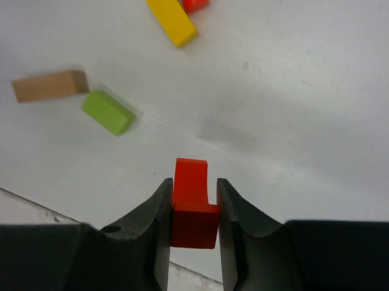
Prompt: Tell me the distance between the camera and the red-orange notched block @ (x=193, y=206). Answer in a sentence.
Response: From the viewpoint of this photo, the red-orange notched block @ (x=193, y=206) is 0.123 m away.

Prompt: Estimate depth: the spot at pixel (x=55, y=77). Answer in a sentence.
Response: The z-distance from the camera to the spot at pixel (x=55, y=77) is 0.255 m.

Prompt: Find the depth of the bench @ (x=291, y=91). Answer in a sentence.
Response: From where the picture was taken, the bench @ (x=291, y=91) is about 0.240 m away.

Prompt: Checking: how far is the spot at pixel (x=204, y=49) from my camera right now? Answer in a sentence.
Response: The distance between the lens and the spot at pixel (x=204, y=49) is 0.242 m.

